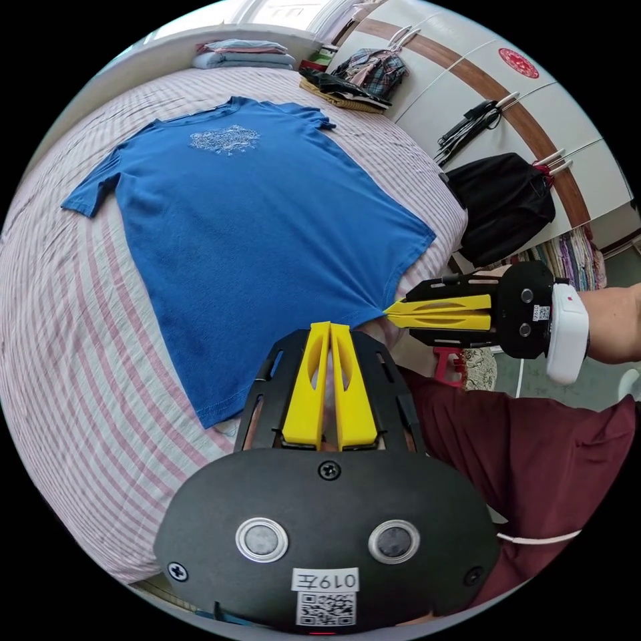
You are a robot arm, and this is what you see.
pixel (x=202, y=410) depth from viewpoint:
8.0 inches
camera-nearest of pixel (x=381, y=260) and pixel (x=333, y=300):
pixel (x=333, y=300)
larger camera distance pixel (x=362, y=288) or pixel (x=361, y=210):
pixel (x=361, y=210)
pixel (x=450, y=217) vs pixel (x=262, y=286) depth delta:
13.7 inches
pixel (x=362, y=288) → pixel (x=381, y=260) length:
3.7 inches
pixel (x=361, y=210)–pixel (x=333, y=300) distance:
10.0 inches
